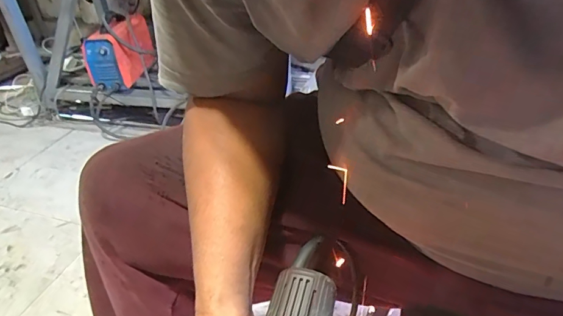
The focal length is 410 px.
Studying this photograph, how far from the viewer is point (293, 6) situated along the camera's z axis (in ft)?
0.86

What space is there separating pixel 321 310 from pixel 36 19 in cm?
277.2

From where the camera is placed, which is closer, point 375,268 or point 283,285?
point 283,285

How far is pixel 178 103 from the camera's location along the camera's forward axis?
1.60 metres

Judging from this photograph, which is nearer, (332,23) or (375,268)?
(332,23)

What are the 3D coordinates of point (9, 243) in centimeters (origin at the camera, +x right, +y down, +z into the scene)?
(-83.1, 26.1, 117.6)

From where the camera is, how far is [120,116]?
1.71 metres

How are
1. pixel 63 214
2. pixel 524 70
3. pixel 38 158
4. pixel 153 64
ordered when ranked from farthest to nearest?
pixel 153 64 → pixel 38 158 → pixel 63 214 → pixel 524 70

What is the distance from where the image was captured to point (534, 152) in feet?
0.78

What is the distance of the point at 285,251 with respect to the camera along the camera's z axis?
0.43m

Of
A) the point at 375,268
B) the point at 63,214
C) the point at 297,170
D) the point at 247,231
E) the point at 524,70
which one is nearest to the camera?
the point at 524,70

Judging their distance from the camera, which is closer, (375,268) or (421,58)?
(421,58)

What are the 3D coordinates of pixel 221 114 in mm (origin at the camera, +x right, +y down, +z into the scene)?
(-58, -41, 390)

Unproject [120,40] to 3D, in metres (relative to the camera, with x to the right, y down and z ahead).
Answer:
(-0.599, -0.433, 1.526)

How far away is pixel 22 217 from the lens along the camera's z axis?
1278mm

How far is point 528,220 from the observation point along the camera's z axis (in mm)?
265

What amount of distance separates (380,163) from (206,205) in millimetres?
152

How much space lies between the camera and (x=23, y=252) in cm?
113.5

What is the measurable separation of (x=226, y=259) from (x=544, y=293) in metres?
0.24

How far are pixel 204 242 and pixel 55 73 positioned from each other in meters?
1.64

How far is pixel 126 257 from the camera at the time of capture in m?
0.46

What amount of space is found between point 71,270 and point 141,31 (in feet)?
3.25

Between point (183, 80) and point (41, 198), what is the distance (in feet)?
4.07
